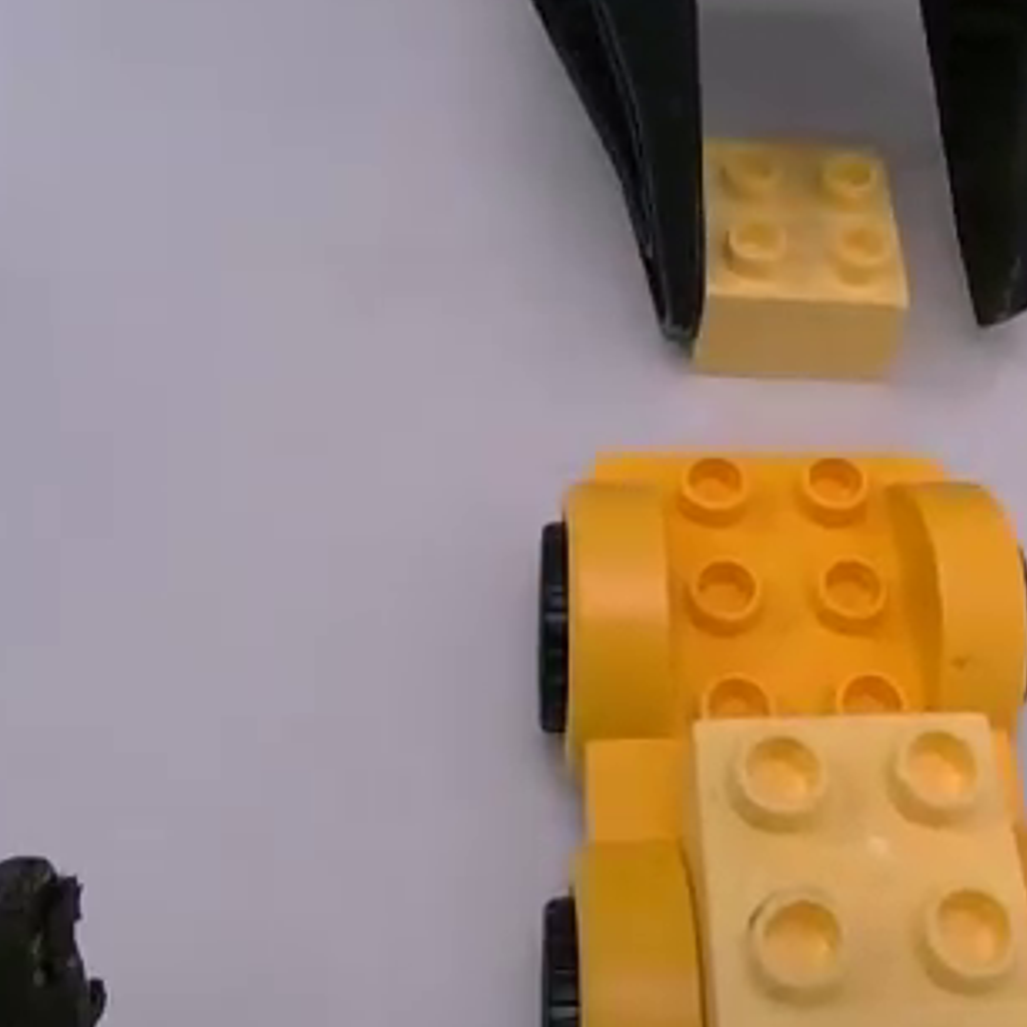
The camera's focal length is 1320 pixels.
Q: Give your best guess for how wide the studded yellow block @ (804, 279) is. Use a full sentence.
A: Edge to edge, the studded yellow block @ (804, 279) spans 0.031 metres.
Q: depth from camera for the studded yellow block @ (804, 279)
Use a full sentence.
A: The studded yellow block @ (804, 279) sits 0.204 metres from the camera.
